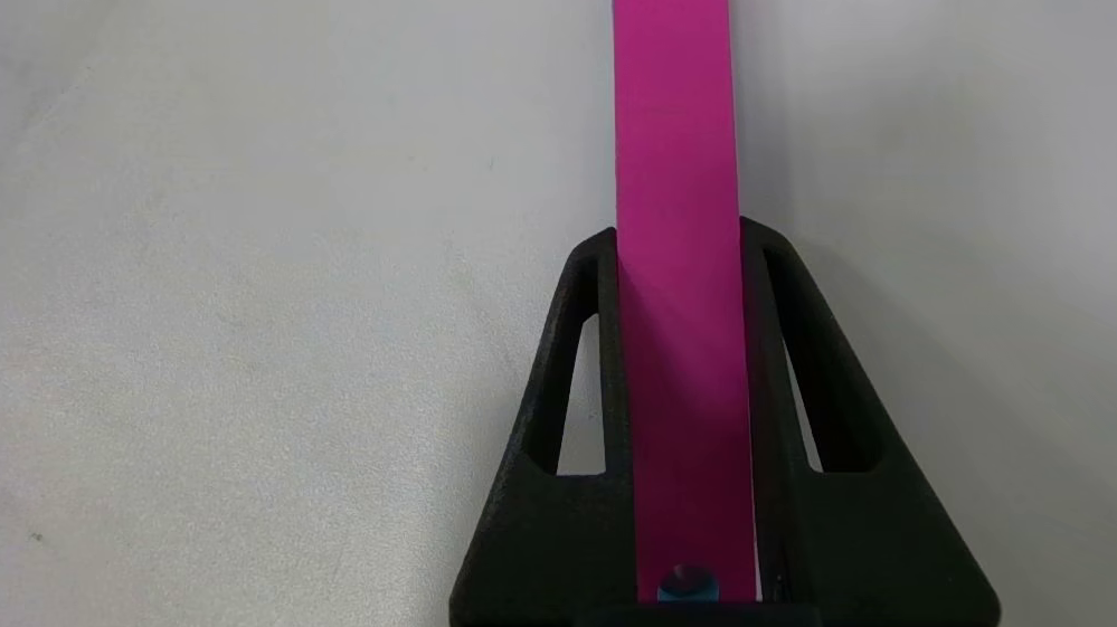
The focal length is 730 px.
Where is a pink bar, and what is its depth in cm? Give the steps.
Location: (677, 173)
Edge pixels: (617, 240), (739, 234)
Size in pixels = sqrt((739 - 617)**2 + (240 - 234)**2) = 122 px
Real size ~ 2.0 cm
Depth = focal length * real size / size in pixels = 730 * 2.0 / 122 = 12.0 cm
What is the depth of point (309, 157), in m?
0.135
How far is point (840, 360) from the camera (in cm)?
10.0
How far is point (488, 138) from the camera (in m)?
0.134
